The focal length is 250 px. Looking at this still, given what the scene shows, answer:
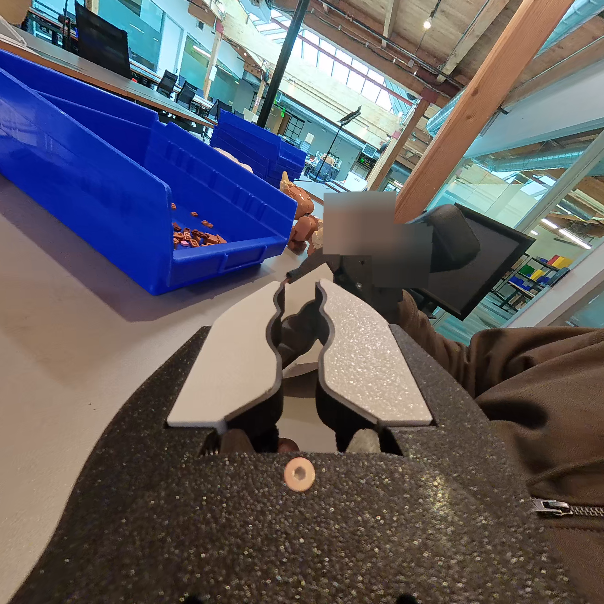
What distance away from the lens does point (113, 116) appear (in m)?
0.349

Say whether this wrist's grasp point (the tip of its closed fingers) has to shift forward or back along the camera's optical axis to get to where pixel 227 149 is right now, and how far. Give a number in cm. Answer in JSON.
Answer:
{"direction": "forward", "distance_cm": 80.4}

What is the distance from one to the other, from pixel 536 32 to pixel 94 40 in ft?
10.515

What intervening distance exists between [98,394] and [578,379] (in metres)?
0.403

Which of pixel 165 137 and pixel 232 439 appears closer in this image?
pixel 232 439

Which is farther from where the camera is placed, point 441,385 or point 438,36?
point 438,36

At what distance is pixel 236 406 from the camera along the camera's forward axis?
6.7 centimetres

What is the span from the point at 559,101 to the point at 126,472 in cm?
491.4

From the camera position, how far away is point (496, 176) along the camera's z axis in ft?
12.935

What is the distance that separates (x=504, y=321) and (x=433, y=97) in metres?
4.485

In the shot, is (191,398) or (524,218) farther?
(524,218)

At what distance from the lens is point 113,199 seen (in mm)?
197

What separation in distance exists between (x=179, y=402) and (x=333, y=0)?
6.827 meters

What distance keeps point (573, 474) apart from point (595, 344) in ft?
0.551

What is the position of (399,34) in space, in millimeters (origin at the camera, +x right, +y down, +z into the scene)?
(1721, -4728, 4478)

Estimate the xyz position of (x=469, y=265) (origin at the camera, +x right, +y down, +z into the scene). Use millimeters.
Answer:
(549, -121, 831)

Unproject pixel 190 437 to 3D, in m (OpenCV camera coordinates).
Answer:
(-0.026, 0.032, 0.060)

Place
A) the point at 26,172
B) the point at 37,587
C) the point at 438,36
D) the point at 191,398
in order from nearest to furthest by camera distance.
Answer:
the point at 37,587 → the point at 191,398 → the point at 26,172 → the point at 438,36

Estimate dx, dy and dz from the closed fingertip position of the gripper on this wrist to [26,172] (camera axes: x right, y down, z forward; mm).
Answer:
(-258, -112, 93)

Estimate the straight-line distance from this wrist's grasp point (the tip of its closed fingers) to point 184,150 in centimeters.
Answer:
38.4

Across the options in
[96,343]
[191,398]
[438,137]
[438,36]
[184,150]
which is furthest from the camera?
[438,36]

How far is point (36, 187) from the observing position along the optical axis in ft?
0.787

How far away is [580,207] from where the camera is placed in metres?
4.428

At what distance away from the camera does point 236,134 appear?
91.1 cm

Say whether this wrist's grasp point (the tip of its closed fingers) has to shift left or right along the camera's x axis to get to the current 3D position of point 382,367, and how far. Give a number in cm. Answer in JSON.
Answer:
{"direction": "right", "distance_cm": 2.5}

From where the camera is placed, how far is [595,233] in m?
4.418

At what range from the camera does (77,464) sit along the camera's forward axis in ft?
0.392
